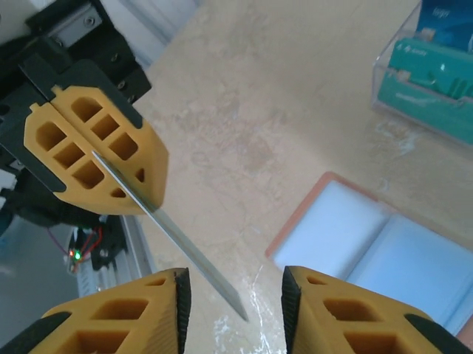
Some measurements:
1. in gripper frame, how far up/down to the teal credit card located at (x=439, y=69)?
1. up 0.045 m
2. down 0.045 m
1
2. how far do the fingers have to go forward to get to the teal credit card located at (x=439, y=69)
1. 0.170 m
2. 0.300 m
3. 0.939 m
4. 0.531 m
1
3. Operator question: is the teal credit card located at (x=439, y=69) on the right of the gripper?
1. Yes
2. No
1
